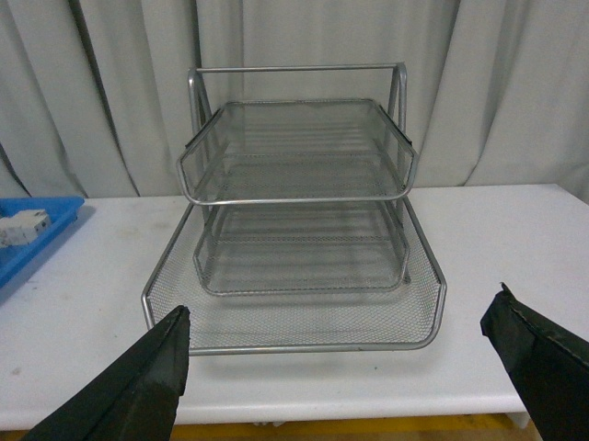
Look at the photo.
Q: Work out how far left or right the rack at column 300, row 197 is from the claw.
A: 3 millimetres left
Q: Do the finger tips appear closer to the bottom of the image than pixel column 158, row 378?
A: no
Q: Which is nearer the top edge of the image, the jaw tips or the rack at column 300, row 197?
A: the rack at column 300, row 197
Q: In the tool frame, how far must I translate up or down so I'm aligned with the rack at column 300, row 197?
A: 91 millimetres down
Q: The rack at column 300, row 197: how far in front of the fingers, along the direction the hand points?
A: 257 millimetres
